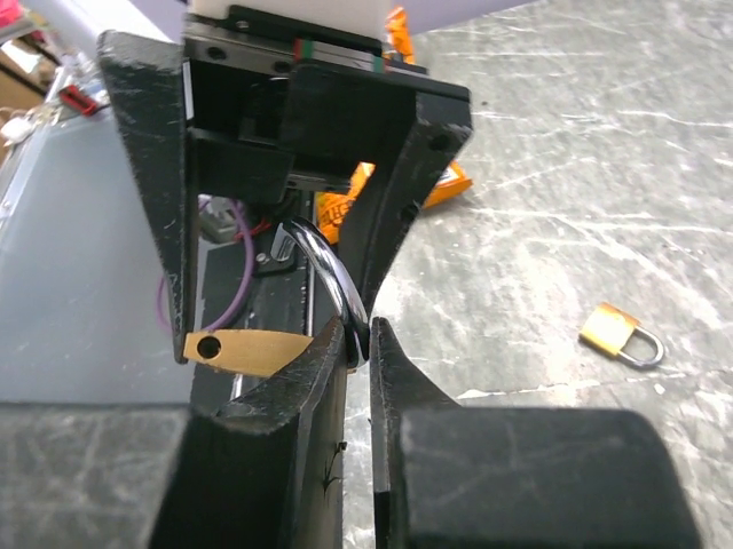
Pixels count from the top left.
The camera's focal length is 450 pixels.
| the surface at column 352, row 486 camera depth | 368 millimetres |
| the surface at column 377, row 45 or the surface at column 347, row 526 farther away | the surface at column 347, row 526 |
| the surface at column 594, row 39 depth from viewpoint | 529 millimetres |
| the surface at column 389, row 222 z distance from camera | 176 millimetres |
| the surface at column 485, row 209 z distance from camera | 459 millimetres |
